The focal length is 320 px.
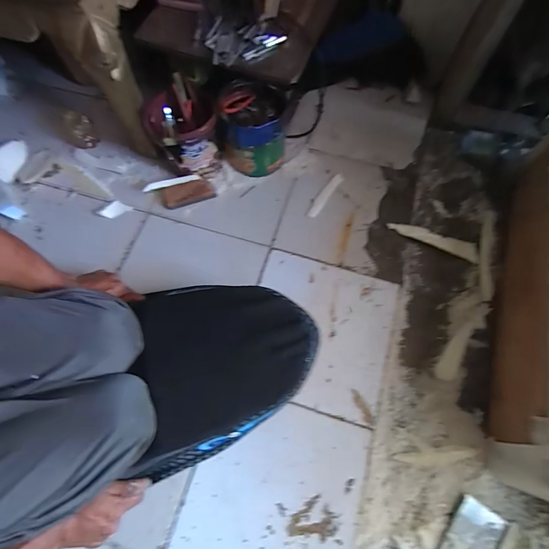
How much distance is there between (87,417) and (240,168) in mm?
587

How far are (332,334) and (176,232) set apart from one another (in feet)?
1.347

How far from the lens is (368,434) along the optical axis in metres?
0.587

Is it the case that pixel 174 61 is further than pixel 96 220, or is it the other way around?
pixel 96 220

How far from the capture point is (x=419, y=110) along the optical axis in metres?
0.852

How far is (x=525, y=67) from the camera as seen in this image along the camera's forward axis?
2.411 feet

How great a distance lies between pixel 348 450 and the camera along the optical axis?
0.576 meters

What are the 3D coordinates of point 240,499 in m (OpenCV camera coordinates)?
(-0.057, 0.381, 0.547)

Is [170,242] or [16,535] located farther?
[170,242]

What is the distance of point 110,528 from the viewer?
48.4cm

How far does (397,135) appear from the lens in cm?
82.5

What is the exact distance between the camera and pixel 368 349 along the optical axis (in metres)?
0.642

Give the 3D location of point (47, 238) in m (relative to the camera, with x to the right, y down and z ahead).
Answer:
(-0.511, -0.082, 0.727)

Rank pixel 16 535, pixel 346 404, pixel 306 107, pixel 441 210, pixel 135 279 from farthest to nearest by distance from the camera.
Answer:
pixel 306 107, pixel 441 210, pixel 135 279, pixel 346 404, pixel 16 535

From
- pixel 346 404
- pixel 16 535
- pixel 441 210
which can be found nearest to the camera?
pixel 16 535

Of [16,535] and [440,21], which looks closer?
[16,535]

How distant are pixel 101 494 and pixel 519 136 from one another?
3.747 feet

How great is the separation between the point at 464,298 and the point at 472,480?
1.109ft

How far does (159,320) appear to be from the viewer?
20.85 inches

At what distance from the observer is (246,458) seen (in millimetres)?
566

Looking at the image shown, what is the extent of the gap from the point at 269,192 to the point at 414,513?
681 millimetres

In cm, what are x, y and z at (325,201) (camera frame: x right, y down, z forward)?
(11.8, -17.0, 75.5)

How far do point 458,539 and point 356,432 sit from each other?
0.217 meters
